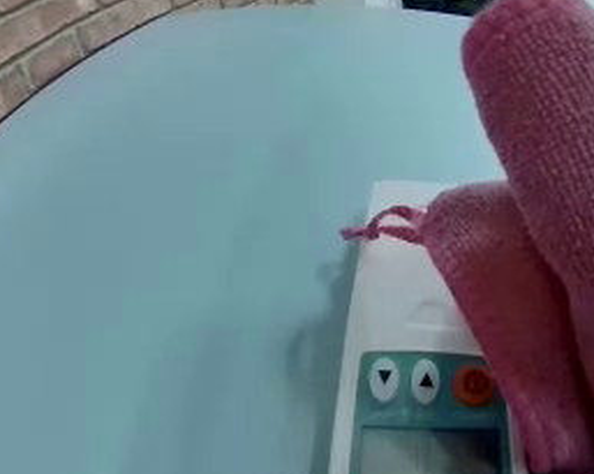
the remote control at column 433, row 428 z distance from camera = 74 mm
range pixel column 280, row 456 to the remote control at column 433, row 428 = 51 mm
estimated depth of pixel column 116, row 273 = 174 mm
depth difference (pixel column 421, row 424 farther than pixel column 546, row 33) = 27 mm
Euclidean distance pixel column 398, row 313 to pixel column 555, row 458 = 62 mm
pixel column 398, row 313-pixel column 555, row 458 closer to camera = Pixel column 555, row 458
